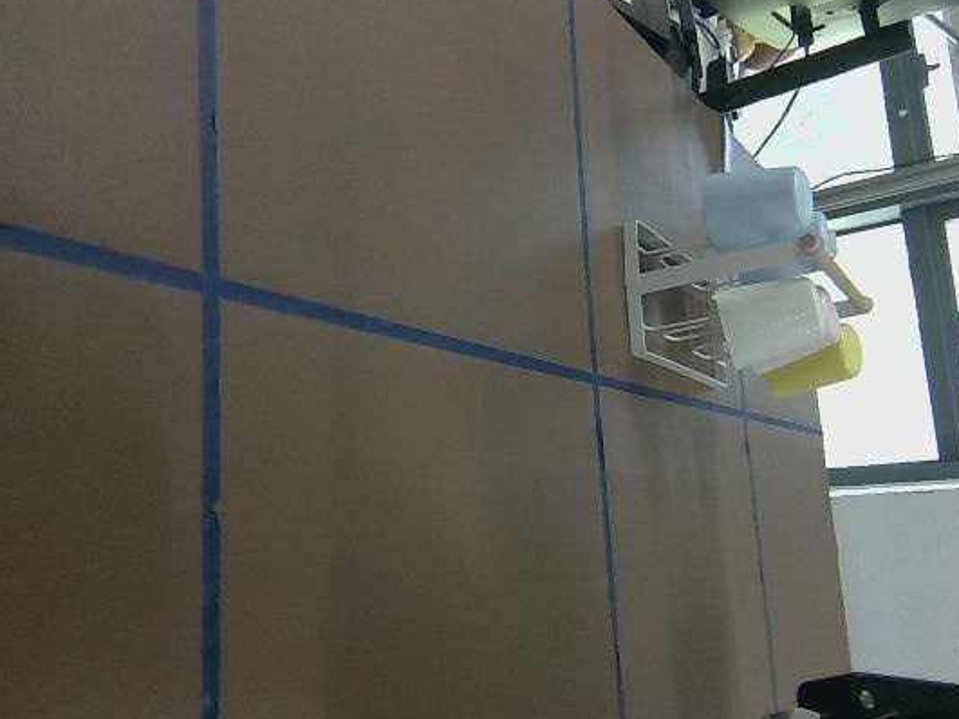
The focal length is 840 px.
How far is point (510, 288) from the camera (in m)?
0.622
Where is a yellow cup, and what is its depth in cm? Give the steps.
Pixel: (837, 362)
Edge pixels: (776, 397), (858, 343)
Apparent size = sqrt((858 - 776)**2 + (397 - 343)**2) = 98 px
Real size ~ 9.4 cm
Distance = focal length * real size / apparent size = 840 * 9.4 / 98 = 80.6 cm
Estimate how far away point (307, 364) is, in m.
0.442
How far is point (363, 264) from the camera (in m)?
0.489
